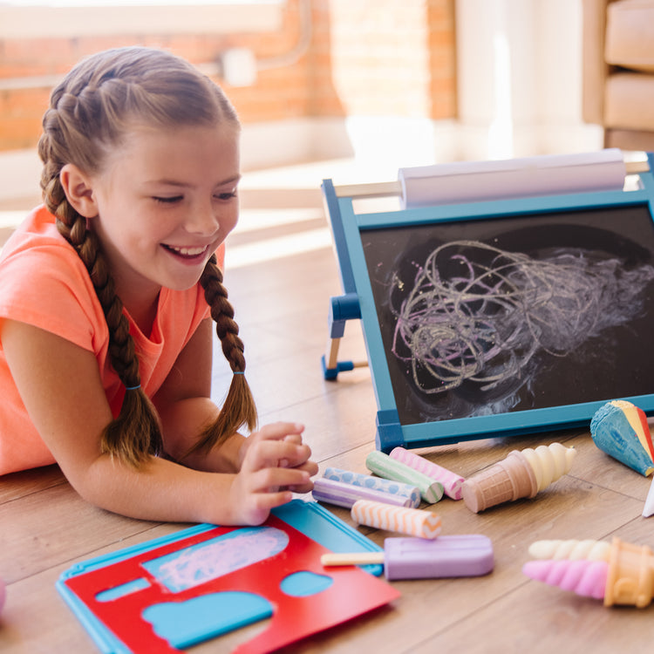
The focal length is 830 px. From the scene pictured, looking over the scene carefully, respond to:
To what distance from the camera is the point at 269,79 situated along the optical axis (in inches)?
144

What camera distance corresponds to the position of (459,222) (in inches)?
46.7

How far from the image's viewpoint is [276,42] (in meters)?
3.64

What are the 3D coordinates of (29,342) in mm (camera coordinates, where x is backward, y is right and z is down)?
(-869, -313, 16)

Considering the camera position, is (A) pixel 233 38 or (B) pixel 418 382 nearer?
(B) pixel 418 382

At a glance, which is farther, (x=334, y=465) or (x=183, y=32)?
(x=183, y=32)

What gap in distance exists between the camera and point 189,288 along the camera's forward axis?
1003mm

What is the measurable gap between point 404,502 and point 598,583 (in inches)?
9.3

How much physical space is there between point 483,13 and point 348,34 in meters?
0.65

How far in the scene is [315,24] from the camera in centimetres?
369

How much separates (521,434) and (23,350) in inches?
23.9

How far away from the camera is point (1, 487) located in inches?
41.0

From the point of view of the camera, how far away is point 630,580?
28.0 inches

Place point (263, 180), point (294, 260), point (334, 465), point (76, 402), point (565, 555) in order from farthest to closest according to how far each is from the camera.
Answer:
point (263, 180) → point (294, 260) → point (334, 465) → point (76, 402) → point (565, 555)

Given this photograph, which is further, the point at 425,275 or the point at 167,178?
the point at 425,275

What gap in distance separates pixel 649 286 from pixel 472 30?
90.6 inches

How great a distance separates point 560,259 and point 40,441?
74cm

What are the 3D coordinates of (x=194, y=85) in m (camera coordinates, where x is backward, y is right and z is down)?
(-0.88, -0.14, -0.26)

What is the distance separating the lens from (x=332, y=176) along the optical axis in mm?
3119

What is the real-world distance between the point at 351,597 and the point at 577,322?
1.82ft

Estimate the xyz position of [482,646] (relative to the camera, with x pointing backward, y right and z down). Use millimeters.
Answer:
(-690, 130, 266)

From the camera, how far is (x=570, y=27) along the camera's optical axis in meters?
2.98

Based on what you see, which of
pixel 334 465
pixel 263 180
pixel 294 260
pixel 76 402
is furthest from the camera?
pixel 263 180
